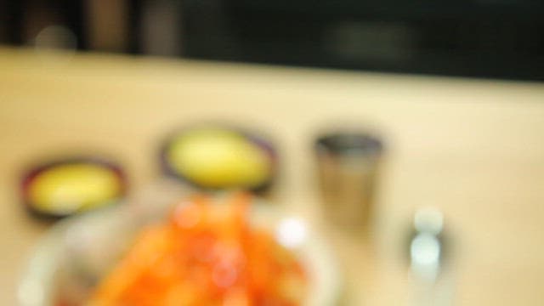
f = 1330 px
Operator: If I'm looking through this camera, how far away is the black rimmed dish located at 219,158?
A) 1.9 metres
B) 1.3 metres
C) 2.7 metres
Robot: B
